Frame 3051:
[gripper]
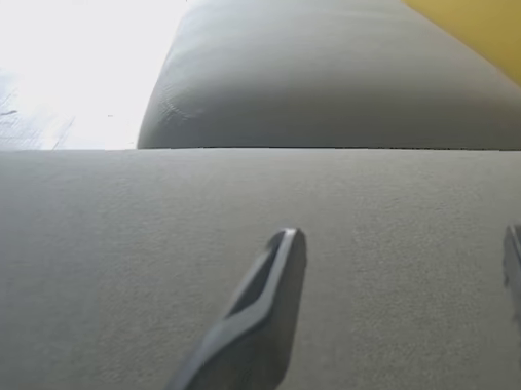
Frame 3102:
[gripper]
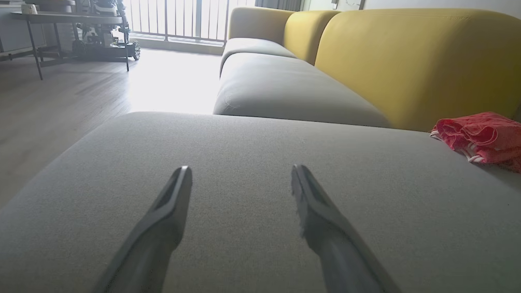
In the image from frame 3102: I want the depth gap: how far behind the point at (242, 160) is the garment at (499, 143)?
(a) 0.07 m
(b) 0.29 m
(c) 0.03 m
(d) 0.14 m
(a)

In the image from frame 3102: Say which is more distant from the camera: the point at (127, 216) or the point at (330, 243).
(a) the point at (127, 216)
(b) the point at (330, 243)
(a)

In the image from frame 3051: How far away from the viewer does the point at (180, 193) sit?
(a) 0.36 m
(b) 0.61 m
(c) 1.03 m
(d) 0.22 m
(a)

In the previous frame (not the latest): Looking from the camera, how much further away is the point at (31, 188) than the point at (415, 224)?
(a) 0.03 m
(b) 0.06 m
(b)

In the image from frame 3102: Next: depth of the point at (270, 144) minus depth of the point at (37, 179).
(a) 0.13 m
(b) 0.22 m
(a)

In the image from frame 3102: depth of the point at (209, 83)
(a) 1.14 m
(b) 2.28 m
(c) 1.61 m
(b)

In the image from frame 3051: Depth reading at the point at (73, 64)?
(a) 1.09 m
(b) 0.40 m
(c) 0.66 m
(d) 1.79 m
(d)

